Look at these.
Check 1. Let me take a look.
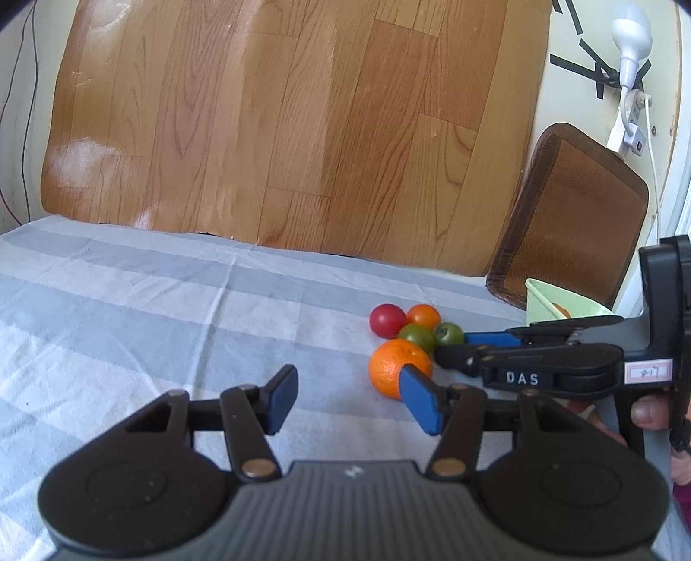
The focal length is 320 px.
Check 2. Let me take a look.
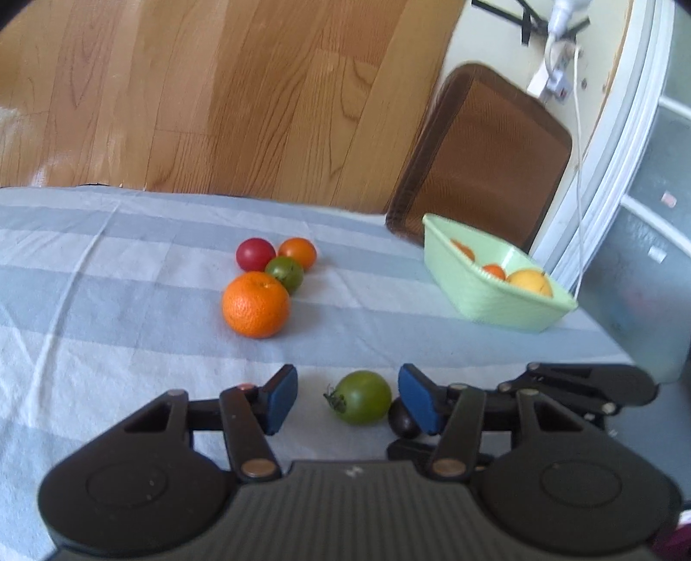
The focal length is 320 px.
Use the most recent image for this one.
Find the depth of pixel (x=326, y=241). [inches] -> 13.7
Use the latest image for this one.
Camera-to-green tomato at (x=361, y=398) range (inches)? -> 5.8
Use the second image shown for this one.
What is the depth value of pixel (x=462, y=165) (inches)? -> 18.3
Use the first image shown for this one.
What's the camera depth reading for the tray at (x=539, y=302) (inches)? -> 12.8
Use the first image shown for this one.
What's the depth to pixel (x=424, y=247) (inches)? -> 18.3
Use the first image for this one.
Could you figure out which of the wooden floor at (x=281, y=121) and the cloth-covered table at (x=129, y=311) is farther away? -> wooden floor
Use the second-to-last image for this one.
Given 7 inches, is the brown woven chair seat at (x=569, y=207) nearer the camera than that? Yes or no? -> No.
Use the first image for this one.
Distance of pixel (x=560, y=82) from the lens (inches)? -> 13.7
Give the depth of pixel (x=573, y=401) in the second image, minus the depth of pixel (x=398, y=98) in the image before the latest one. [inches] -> -8.9
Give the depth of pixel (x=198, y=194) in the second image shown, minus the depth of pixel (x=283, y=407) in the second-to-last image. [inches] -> 10.0
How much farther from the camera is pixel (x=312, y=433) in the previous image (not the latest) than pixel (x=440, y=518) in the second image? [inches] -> 4.6
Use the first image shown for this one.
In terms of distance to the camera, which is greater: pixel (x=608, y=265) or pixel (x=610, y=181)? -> pixel (x=608, y=265)
